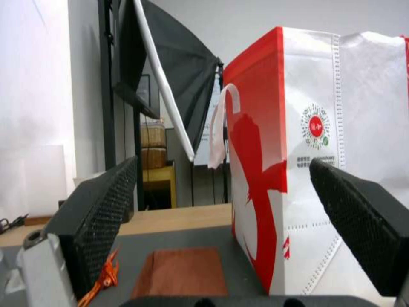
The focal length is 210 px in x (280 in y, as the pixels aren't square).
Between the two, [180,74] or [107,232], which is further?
[180,74]

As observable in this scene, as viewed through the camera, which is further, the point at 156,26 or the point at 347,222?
the point at 156,26

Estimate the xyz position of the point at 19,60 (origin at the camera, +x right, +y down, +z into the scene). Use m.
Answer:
(-0.831, -0.314, 0.931)

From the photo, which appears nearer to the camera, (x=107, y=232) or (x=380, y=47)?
(x=107, y=232)

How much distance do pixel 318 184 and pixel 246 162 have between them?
0.903 ft

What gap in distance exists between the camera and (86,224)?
0.073 m

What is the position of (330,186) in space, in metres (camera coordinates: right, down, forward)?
(0.065, 0.013, 0.107)

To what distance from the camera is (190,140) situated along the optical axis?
1.278 m

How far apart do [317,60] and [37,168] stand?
1.152 m

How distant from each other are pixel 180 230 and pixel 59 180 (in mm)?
644

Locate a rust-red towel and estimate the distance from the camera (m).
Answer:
(183, 273), 0.404 m

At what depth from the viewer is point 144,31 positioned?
3.419 feet

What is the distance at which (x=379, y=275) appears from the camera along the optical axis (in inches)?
3.19

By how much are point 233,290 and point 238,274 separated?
0.184ft

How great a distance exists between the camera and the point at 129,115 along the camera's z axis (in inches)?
54.86

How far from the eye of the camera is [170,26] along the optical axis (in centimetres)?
119.4

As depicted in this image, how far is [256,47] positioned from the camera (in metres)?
0.323

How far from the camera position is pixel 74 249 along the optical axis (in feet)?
0.222
